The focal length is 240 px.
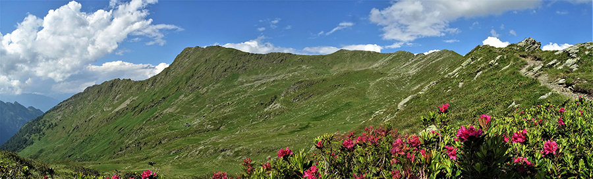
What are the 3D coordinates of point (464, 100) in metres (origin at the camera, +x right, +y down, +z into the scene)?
(15.19, 0.98, 21.34)

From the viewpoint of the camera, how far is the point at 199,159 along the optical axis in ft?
184

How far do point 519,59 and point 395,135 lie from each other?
32237mm

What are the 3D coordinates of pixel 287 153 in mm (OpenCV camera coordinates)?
(-189, 1364, 5004)

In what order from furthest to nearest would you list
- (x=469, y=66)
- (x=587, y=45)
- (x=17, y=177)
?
(x=469, y=66)
(x=587, y=45)
(x=17, y=177)

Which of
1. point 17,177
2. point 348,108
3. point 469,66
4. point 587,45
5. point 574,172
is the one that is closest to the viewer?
point 574,172

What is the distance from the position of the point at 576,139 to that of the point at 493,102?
14881 mm

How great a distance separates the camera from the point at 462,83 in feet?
97.3

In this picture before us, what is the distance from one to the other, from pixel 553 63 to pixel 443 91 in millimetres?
10423

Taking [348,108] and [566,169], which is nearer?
[566,169]

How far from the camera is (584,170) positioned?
392cm

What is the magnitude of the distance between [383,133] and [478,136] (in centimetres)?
358

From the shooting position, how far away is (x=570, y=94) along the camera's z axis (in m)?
14.8

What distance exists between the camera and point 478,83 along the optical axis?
24.7m

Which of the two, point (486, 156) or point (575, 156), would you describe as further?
point (575, 156)

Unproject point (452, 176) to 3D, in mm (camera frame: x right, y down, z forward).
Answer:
(2320, 1285, 3494)

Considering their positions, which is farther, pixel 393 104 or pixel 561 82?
pixel 393 104

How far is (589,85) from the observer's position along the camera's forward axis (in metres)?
14.2

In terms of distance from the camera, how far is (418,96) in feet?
111

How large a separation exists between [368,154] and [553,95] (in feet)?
52.7

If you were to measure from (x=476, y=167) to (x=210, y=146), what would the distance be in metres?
68.6

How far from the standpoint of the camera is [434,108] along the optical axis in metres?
21.8

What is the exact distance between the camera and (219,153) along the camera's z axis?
57.3 m
